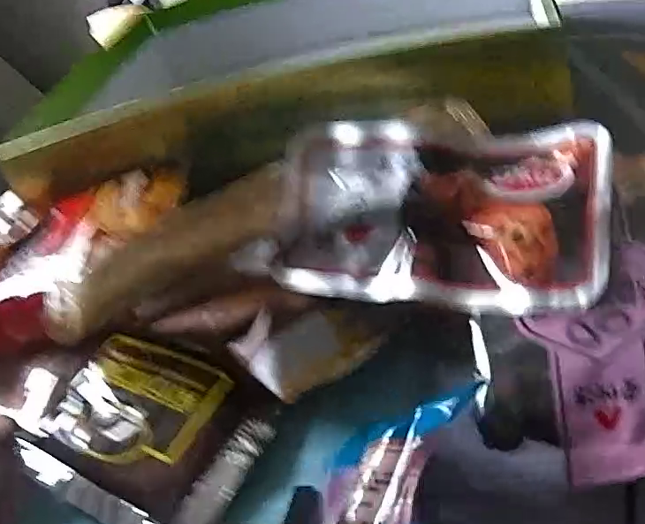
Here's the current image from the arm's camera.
the spot at pixel column 235, row 71 camera depth: 480 millimetres.
distance camera to the spot at pixel column 210, row 473: 185 millimetres.
camera range to the spot at pixel column 432, row 6: 424 millimetres.
more distant of the spot at pixel column 457, row 44 / the spot at pixel column 548, row 287: The spot at pixel column 457, row 44.
